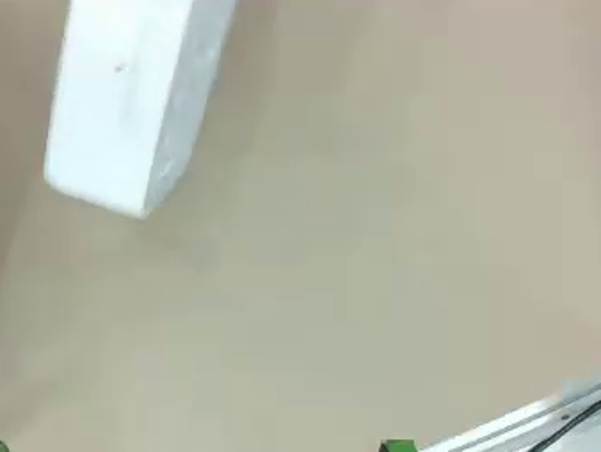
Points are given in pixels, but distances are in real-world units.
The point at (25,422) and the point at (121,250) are 20.3 cm apart.
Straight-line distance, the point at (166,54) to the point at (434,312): 19.3 cm.
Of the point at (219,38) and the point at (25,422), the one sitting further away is the point at (25,422).
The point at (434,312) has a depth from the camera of 33.3 cm.
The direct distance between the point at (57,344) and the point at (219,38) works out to 24.3 cm.
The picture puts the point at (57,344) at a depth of 40.7 cm.
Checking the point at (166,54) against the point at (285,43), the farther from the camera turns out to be the point at (285,43).
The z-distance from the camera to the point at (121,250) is 35.9 cm.
